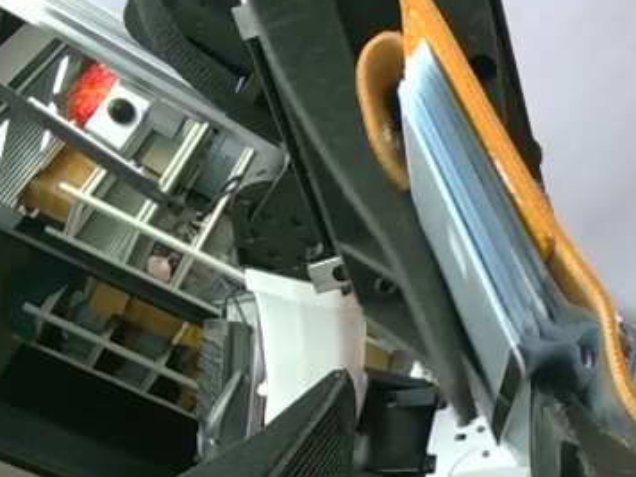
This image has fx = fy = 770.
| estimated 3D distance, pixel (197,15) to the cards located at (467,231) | 0.6 ft. |
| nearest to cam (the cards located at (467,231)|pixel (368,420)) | The cards located at (467,231). |
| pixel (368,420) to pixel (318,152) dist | 1.2 ft. |
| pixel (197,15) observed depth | 1.0 ft. |
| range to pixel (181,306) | 15.2 ft. |
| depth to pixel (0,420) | 13.6 ft. |
